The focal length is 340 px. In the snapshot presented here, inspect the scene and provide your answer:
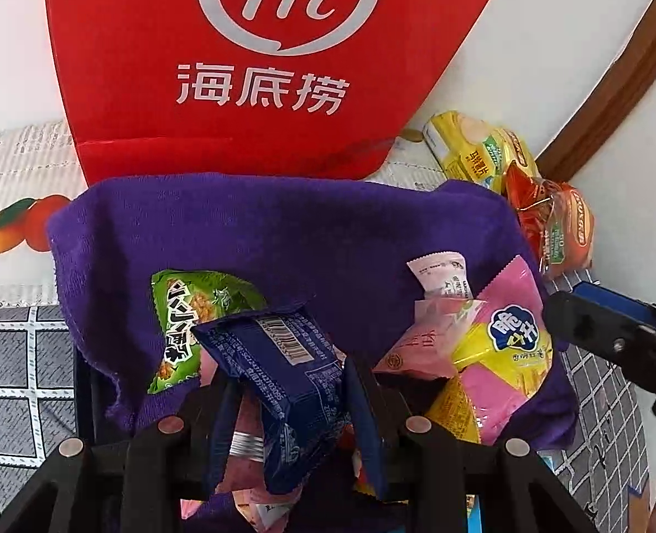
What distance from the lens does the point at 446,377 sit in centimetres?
18.4

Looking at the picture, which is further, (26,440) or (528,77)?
(528,77)

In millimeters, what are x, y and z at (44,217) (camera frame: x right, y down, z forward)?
(-193, -36, 172)

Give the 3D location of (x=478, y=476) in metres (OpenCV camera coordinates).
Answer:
(0.037, 0.049, 0.064)

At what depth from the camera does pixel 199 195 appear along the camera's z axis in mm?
186

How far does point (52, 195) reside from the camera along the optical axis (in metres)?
0.18

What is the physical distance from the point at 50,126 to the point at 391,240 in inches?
12.23

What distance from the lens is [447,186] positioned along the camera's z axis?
0.988ft

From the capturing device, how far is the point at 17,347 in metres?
0.13

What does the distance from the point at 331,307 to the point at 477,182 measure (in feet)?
0.68

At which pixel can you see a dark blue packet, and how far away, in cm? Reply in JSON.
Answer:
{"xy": [282, 365], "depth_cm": 10.4}

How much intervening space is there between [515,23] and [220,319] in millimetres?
423

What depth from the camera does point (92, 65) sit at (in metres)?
0.12

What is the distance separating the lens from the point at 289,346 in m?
0.11

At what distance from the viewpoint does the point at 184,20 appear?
0.376ft

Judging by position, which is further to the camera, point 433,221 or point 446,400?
point 433,221

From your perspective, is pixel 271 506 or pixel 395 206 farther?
pixel 395 206

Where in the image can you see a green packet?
(187,322)

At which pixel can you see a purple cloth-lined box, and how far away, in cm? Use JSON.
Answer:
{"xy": [243, 221], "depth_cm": 20.1}

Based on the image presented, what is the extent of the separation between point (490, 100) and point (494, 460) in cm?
45.1
